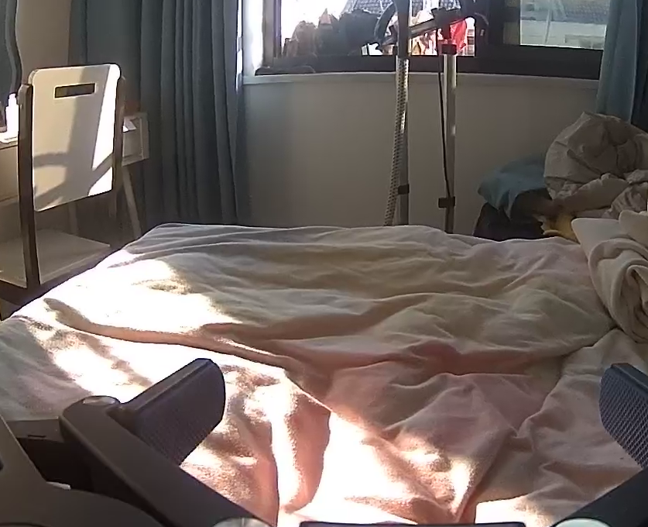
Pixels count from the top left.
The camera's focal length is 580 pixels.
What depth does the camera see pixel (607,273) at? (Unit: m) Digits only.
0.571
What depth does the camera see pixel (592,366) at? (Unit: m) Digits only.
0.483
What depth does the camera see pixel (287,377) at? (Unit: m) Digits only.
0.489
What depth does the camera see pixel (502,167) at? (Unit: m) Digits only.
1.602
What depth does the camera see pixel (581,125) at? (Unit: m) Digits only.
1.420
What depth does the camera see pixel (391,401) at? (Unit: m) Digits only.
0.438
